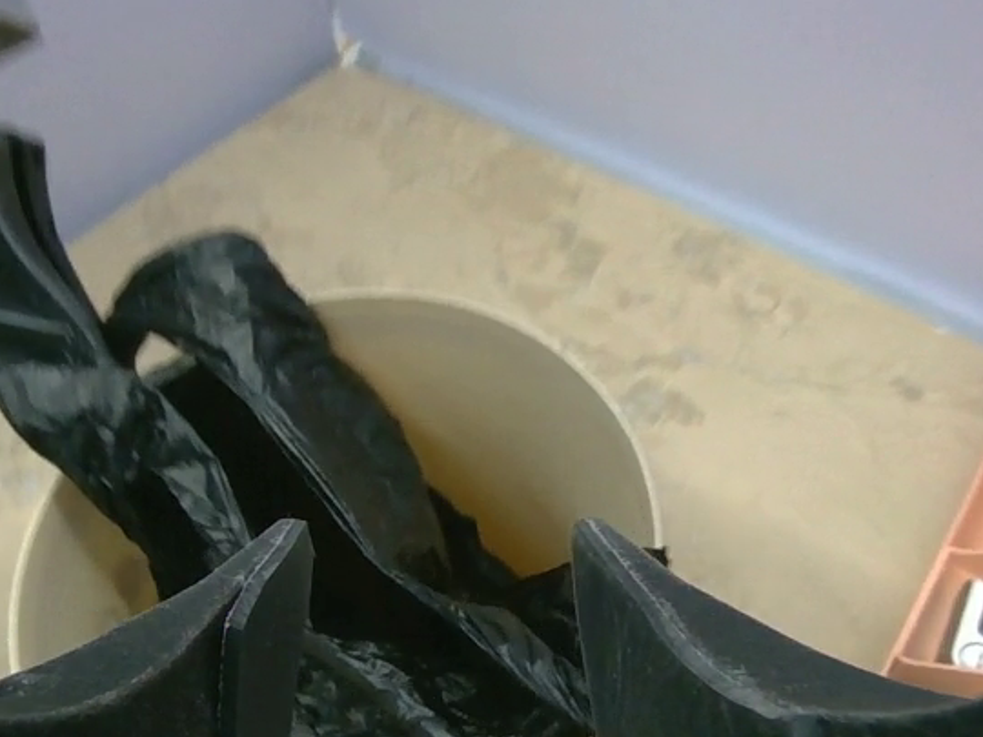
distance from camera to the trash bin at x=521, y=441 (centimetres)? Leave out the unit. 35.5
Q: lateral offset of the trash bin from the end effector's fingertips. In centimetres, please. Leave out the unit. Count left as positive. -3.5
